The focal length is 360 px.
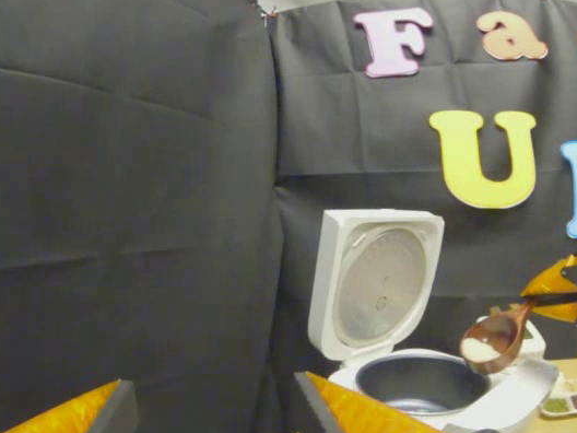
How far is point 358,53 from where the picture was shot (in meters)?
1.162

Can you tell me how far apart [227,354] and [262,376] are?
256mm

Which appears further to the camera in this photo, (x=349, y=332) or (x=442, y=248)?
(x=442, y=248)

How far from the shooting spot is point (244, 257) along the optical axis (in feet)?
3.508

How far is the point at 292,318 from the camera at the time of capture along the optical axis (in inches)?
45.55

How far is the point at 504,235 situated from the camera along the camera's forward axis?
2.966 ft

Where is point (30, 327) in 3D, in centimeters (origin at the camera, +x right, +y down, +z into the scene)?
(-47.8, 24.3, 49.4)

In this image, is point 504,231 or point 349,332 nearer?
point 349,332

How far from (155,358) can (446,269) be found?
0.865m

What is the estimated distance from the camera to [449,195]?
3.234 ft

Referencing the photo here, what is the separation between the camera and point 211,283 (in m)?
0.945

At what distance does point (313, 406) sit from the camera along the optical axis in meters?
0.117

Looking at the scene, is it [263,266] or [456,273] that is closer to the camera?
[456,273]

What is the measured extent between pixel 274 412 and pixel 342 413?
1.227 meters

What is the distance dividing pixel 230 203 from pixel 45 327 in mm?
652

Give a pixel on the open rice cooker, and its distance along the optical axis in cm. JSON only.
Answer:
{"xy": [415, 378], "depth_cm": 55.3}

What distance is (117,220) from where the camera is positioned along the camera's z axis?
691 millimetres

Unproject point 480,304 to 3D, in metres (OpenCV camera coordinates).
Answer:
(0.608, 0.287, 0.929)
